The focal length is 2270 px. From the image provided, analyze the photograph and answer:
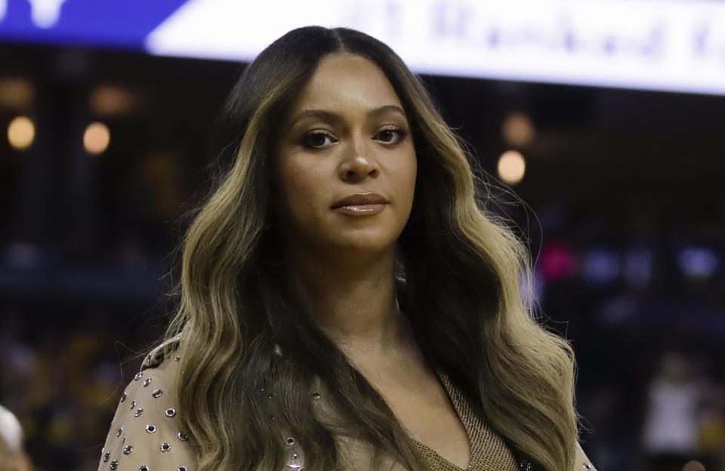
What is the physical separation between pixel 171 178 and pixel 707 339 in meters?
4.06

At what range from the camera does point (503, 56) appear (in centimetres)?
1018

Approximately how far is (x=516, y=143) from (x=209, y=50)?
6435 millimetres

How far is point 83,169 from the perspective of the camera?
1530 centimetres

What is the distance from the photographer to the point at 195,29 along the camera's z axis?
381 inches

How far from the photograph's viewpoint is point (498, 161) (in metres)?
14.2

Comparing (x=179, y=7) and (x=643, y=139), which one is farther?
(x=643, y=139)

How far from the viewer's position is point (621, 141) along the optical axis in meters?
18.0

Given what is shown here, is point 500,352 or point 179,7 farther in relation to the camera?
point 179,7

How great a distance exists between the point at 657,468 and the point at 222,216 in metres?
9.95

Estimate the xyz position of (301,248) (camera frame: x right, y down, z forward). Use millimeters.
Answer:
(-120, 26, 4492)

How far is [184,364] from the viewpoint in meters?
4.05

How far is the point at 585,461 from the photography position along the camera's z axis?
4660mm

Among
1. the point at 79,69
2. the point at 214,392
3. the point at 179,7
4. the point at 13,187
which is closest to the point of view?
the point at 214,392

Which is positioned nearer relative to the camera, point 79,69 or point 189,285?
point 189,285

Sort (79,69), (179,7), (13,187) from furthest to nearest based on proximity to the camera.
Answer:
(13,187) → (79,69) → (179,7)

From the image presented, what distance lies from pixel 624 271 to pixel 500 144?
2.69m

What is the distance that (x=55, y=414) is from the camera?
12.7 m

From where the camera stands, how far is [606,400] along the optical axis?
50.0 ft

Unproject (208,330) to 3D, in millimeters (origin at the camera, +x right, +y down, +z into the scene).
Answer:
(-284, 174, 4164)

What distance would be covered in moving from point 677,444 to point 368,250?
9.81m

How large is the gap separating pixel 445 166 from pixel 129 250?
35.8 ft

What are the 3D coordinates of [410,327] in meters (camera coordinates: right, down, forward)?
(0.10, 0.20, 4.84)
